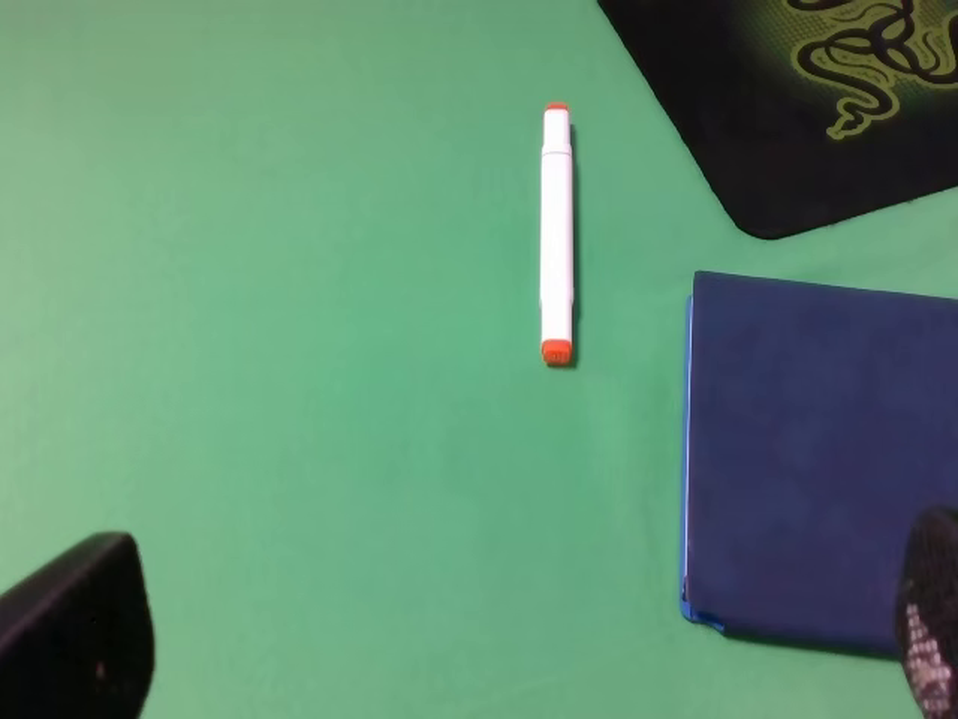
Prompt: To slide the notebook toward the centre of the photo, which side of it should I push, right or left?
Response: right

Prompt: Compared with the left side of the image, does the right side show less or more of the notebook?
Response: more

